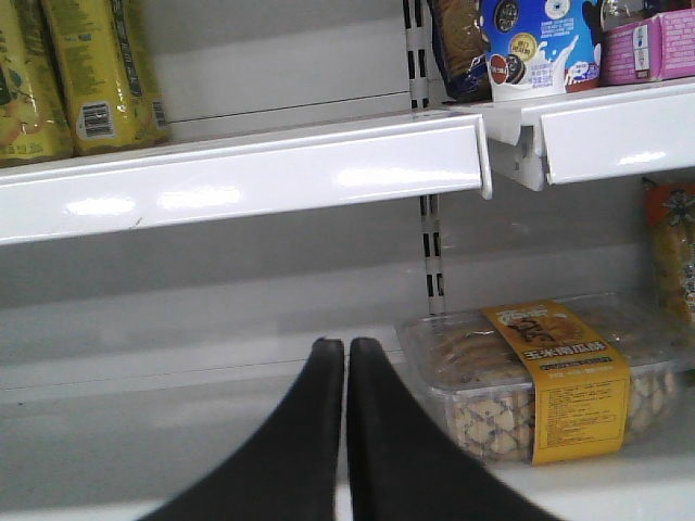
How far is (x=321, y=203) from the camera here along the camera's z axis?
24.9 centimetres

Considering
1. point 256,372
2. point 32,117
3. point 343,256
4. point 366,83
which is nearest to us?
point 32,117

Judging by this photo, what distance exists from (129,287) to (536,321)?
1.514ft

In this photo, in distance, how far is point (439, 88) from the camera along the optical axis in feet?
1.854

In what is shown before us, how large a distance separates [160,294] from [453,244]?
35.2cm

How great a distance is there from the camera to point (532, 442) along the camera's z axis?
1.451 ft

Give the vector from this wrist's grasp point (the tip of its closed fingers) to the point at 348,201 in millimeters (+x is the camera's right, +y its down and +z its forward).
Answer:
(0, -50, 126)

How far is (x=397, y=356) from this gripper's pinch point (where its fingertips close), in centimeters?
54.4

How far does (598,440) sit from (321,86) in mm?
425

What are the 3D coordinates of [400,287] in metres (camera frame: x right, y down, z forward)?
(0.061, 0.050, 0.627)

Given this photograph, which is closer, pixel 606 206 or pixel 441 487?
pixel 441 487

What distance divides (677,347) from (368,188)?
34.0 cm

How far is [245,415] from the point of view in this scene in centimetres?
59.8

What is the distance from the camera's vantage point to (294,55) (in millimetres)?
575

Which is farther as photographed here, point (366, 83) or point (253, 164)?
point (366, 83)

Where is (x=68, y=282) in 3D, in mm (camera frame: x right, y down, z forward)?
(-337, 46, 656)

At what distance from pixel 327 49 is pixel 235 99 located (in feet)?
0.371

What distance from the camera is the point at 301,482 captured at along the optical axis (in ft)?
0.217

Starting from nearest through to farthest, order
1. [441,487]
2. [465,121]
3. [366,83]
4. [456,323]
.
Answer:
[441,487]
[465,121]
[456,323]
[366,83]

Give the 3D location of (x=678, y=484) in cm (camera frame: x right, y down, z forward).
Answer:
(25.3, 18.5, 41.6)

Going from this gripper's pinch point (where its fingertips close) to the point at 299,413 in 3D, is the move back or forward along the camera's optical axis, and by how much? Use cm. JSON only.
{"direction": "back", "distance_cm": 3.5}

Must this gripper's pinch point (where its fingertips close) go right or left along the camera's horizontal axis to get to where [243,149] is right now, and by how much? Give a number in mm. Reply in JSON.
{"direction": "left", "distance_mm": 49}

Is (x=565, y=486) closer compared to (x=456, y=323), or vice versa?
(x=565, y=486)

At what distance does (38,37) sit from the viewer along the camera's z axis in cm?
44.1

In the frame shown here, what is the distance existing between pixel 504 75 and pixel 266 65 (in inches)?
12.01

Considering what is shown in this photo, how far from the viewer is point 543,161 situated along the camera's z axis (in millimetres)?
225

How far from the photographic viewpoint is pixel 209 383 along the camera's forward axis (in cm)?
67.3
